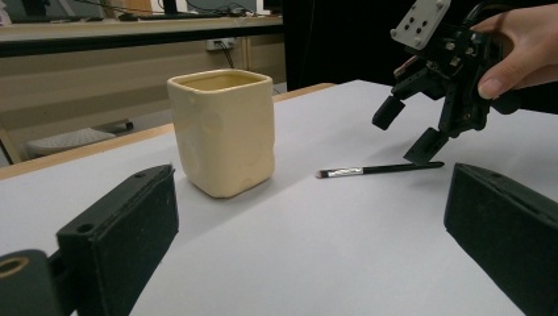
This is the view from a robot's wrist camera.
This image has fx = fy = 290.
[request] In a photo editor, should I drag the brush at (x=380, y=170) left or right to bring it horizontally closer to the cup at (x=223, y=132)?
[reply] left
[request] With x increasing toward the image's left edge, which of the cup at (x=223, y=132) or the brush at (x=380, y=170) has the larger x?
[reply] the cup
